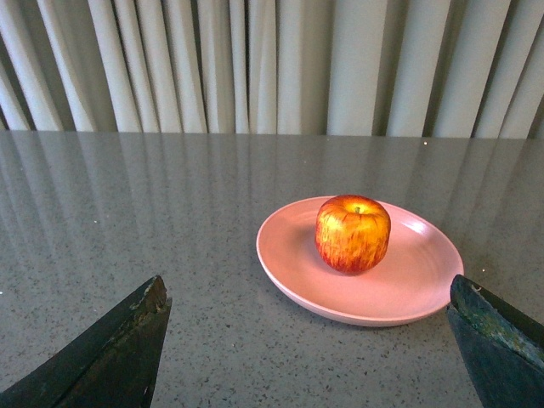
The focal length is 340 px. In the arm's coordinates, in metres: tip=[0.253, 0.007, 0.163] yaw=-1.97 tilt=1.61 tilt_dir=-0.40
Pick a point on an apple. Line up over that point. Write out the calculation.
Apple: pixel (354, 223)
Spot straight below the gripper: below the image
Error right in the image ≈ 0.066 m
Error up in the image ≈ 0.175 m
Image right, in the arm's axes = (cos(yaw), sin(yaw)) = (cos(-1.97), sin(-1.97)) = (-0.389, -0.921)
Image up, in the arm's axes = (-sin(yaw), cos(yaw)) = (0.921, -0.389)
Move = error right * image right + error up * image up = 0.066 * (-0.389, -0.921) + 0.175 * (0.921, -0.389) = (0.136, -0.129) m
Goal = tip + move = (0.253, 0.007) + (0.136, -0.129) = (0.389, -0.122) m
Length of the move = sqrt(0.136^2 + (-0.129)^2) = 0.187 m
Lined up before the move (within 0.02 m)? 0.187 >= 0.02, so no
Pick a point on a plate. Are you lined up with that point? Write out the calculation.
Plate: pixel (406, 288)
Spot straight below the gripper: below the image
Error right in the image ≈ 0.121 m
Error up in the image ≈ 0.163 m
Image right, in the arm's axes = (cos(yaw), sin(yaw)) = (cos(-1.97), sin(-1.97)) = (-0.389, -0.921)
Image up, in the arm's axes = (-sin(yaw), cos(yaw)) = (0.921, -0.389)
Move = error right * image right + error up * image up = 0.121 * (-0.389, -0.921) + 0.163 * (0.921, -0.389) = (0.103, -0.175) m
Goal = tip + move = (0.253, 0.007) + (0.103, -0.175) = (0.356, -0.168) m
Length of the move = sqrt(0.103^2 + (-0.175)^2) = 0.203 m
Lined up (within 0.02 m)? 0.203 >= 0.02, so no
